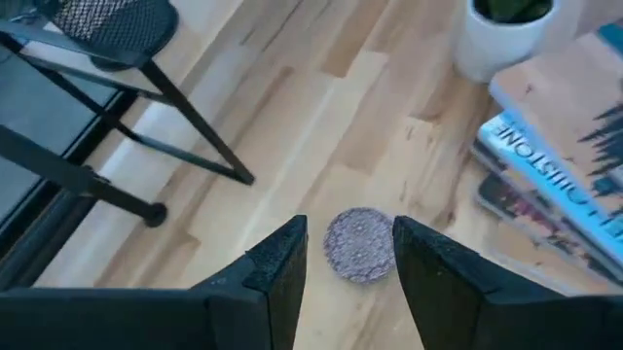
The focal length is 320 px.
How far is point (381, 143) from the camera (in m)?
0.337
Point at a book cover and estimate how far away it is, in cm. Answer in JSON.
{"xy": [557, 92], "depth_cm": 27.4}
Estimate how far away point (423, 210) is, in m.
0.294
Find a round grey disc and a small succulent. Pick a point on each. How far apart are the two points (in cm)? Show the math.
Round grey disc: at (357, 242), depth ≈ 27.7 cm
Small succulent: at (509, 15), depth ≈ 29.3 cm
Difference across the image ≈ 25.6 cm
Depth difference = 29.3 - 27.7 = 1.6 cm
Straight-line distance = √(difference across the image² + depth difference²) = √(25.6² + 1.6²) = 25.6 cm
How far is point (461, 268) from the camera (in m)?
0.068
